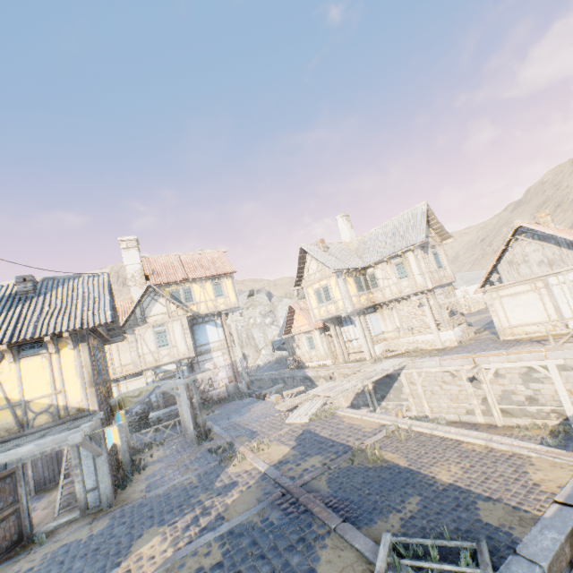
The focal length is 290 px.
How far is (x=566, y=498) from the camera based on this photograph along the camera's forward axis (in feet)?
15.6

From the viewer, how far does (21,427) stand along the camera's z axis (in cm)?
895

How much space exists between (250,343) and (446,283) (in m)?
44.8

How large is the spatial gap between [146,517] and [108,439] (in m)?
2.70

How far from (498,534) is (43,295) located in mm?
15049

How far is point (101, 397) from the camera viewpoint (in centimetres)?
1080

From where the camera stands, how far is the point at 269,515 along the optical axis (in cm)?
650

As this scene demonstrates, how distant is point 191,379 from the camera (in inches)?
553

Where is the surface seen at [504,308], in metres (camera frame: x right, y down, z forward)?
(12.44, 1.25, 16.34)

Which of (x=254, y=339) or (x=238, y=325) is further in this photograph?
(x=238, y=325)

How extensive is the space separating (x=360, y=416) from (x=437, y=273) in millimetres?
13340

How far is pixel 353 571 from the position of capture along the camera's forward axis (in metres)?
4.49

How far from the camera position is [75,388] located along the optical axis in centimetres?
980

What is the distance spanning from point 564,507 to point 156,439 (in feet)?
57.5

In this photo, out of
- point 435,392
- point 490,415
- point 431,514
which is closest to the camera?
point 431,514

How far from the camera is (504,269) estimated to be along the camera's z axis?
52.6 feet

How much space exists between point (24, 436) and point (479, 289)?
21.1 metres

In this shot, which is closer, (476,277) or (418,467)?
(418,467)

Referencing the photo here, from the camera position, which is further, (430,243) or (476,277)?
(476,277)

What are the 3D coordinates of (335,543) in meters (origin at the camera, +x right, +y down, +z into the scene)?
(0.88, 4.62, 5.16)

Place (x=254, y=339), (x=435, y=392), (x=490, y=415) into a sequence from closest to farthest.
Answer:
(x=490, y=415), (x=435, y=392), (x=254, y=339)

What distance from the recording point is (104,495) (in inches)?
362

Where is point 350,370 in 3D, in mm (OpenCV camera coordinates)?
(4402, 5757, 19703)
